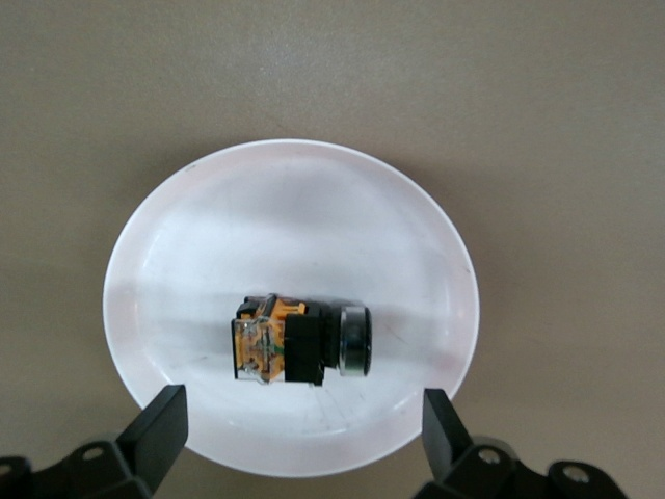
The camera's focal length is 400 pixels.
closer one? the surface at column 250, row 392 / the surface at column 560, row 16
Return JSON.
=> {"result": "surface at column 560, row 16"}
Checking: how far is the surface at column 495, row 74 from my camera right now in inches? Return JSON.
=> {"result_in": 7.3}
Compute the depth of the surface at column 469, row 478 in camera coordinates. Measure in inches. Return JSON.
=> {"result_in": 3.8}
